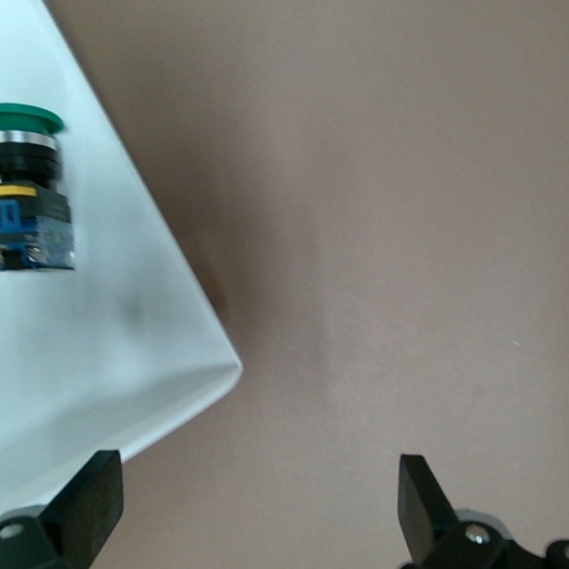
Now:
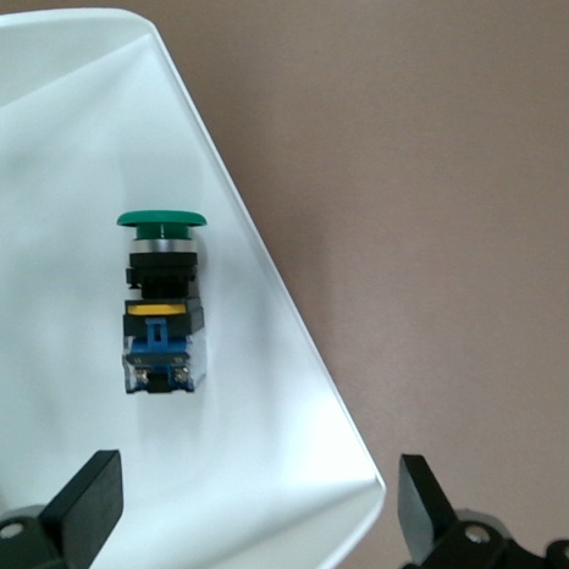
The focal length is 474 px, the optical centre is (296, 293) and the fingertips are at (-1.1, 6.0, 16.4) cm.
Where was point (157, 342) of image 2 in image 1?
[11, 223]
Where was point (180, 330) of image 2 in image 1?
[30, 211]
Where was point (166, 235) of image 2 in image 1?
[22, 129]
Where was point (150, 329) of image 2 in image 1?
[3, 209]
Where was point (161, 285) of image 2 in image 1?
[16, 172]
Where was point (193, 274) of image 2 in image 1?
[51, 168]
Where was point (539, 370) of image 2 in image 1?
[418, 283]
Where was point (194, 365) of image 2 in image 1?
[49, 247]
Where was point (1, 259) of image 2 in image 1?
out of view
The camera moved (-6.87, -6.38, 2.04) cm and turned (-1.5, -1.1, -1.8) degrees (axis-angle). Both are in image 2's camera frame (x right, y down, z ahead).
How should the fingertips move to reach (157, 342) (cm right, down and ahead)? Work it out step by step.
Same point in image 1: (11, 223)
Lens distortion: small
Corrected for the turn = (11, 223) rotated by (1.5, 1.1, 1.8) degrees = (25, 202)
Parallax in y = 202 − 342 = -140 px
Pixels from centre = 202 − 293 = -91 px
Depth = (focal length × move down − pixels from centre × move ahead) ÷ parallax = (474 × (-6.38) − (-91) × 2.04) ÷ (-140) = (-3024.12 − (-185.64)) ÷ (-140) = -2838.48 ÷ (-140) = 20.3 cm
Right of the camera = (x − centre x) × depth ÷ focal length = (157 − 296) × 20.3 ÷ 474 = -6.0 cm
Down from the camera = (y − centre y) × depth ÷ focal length = (342 − 293) × 20.3 ÷ 474 = 2.1 cm
From the fingertips = (right, down, depth) − fingertips = (-6.0, 2.1, 20.3) − (-1.1, 6.0, 16.4) = (-4.9, -3.9, 3.9) cm
If I closed now, would that point be between the fingertips? no
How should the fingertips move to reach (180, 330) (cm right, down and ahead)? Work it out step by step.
Same point in image 1: (30, 211)
Lens distortion: small
Corrected for the turn = (30, 211) rotated by (1.5, 1.1, 1.8) degrees = (43, 191)
Parallax in y = 191 − 330 = -139 px
Pixels from centre = 191 − 293 = -102 px
Depth = (focal length × move down − pixels from centre × move ahead) ÷ parallax = (474 × (-6.38) − (-102) × 2.04) ÷ (-139) = (-3024.12 − (-208.08)) ÷ (-139) = -2816.04 ÷ (-139) = 20.3 cm
Right of the camera = (x − centre x) × depth ÷ focal length = (180 − 296) × 20.3 ÷ 474 = -5.0 cm
Down from the camera = (y − centre y) × depth ÷ focal length = (330 − 293) × 20.3 ÷ 474 = 1.6 cm
From the fingertips = (right, down, depth) − fingertips = (-5.0, 1.6, 20.3) − (-1.1, 6.0, 16.4) = (-3.9, -4.4, 3.9) cm
If I closed now, would that point be between the fingertips? no
